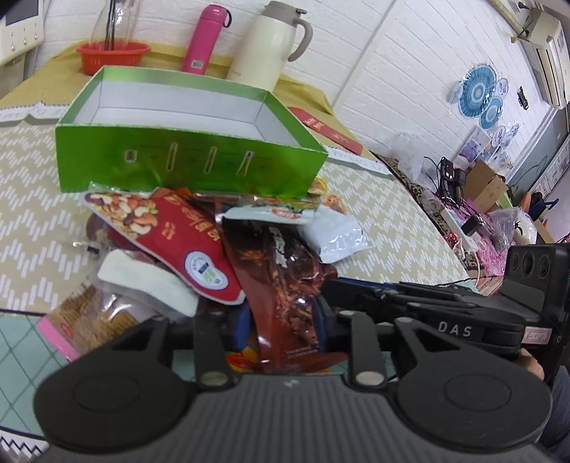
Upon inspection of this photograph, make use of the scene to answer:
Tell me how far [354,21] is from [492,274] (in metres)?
0.978

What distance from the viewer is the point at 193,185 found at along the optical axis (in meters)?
0.243

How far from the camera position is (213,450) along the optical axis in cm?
3.6

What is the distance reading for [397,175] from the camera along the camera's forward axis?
0.865 meters

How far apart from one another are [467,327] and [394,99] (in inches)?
38.40

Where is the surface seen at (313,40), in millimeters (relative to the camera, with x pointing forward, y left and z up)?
(616, -57, 573)

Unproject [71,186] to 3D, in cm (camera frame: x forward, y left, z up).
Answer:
(17.4, 20.3, 4.5)

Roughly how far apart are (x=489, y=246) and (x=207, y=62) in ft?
4.100

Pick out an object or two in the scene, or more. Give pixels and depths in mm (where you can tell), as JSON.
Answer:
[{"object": "green box", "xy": [192, 167], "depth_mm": 227}, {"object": "red nut pouch", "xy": [171, 228], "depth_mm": 149}, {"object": "table", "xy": [391, 220], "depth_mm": 407}, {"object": "glossy brown packet", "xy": [281, 271]}, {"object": "silvery-white bag", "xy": [338, 239], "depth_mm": 247}]

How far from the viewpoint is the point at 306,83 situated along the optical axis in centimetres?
72.8

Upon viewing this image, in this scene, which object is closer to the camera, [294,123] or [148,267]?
[148,267]

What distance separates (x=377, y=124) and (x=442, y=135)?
0.428 metres

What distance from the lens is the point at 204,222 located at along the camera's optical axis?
180 mm

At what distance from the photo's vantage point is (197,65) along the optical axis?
51.2cm

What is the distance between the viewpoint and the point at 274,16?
0.461 metres

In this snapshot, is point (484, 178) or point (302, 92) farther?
point (484, 178)

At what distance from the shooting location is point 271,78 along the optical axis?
1.892 ft

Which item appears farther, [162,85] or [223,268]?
[162,85]
